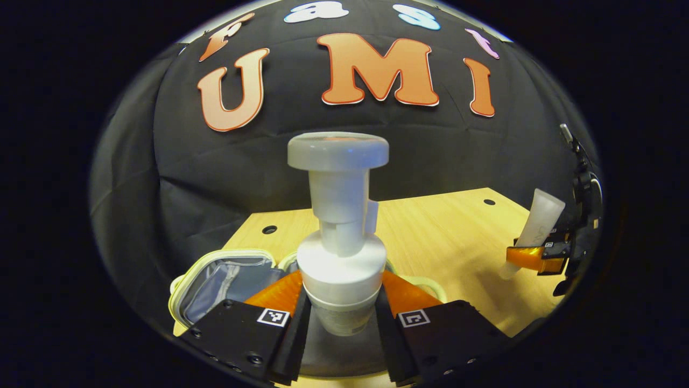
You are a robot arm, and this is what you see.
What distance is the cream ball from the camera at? Not in frame
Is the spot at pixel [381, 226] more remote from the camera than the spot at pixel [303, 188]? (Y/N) N
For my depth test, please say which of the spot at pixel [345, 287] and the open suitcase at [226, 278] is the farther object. The open suitcase at [226, 278]
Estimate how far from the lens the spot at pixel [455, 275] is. 31.5 centimetres
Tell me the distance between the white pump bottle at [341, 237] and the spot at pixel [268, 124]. 54.2 centimetres
